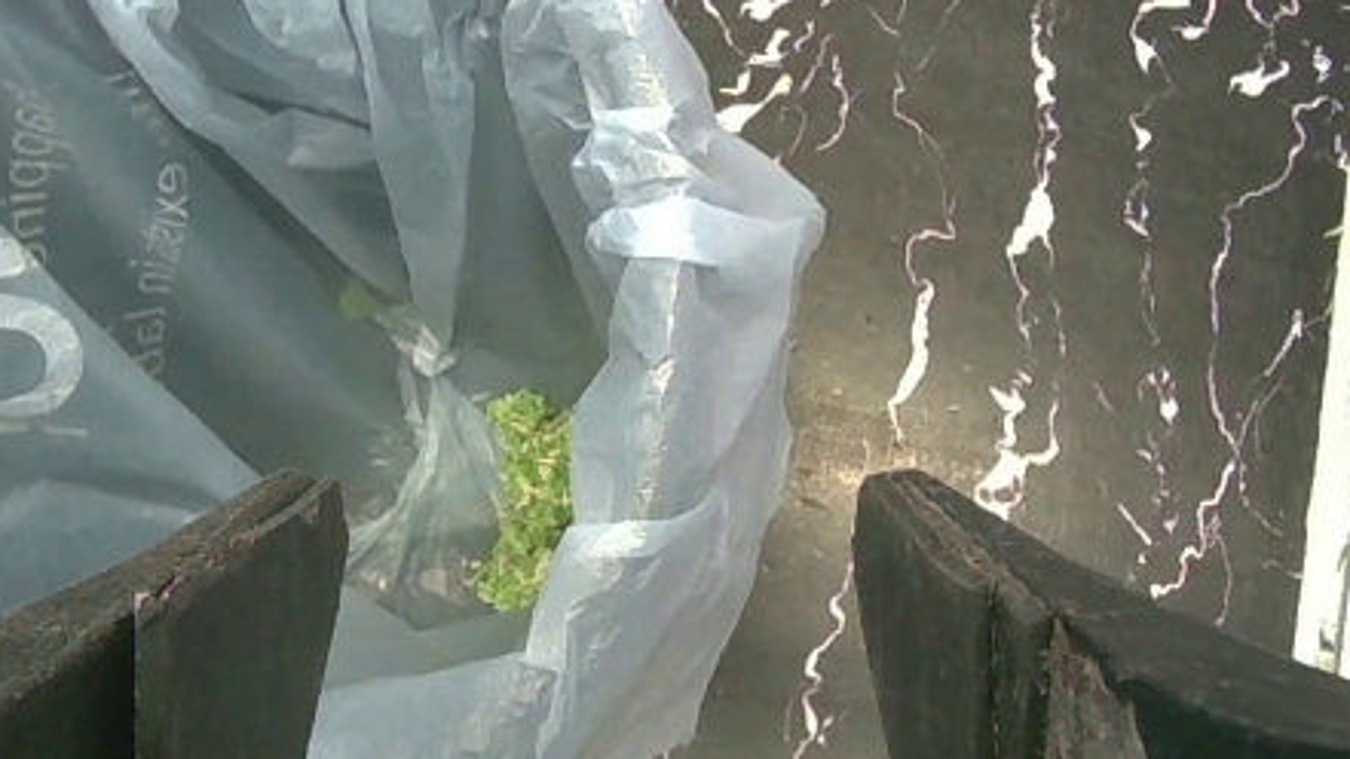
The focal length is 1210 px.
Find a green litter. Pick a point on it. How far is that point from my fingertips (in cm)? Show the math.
Where the fingertips would meet: at (558, 475), depth ~ 14.9 cm
Green litter: at (537, 436), depth ~ 45.1 cm
Ahead = object depth - fingertip depth = 45.1 - 14.9 = 30.2 cm
Right of the fingertips ~ -2.4 cm
Down from the fingertips ~ 1.9 cm
Total distance = sqrt(ahead**2 + right**2 + down**2) = sqrt(30.2**2 + (-2.4)**2 + 1.9**2) = 30.4 cm
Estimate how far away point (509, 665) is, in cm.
18.2
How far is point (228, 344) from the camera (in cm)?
37.5
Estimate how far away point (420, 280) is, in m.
0.36
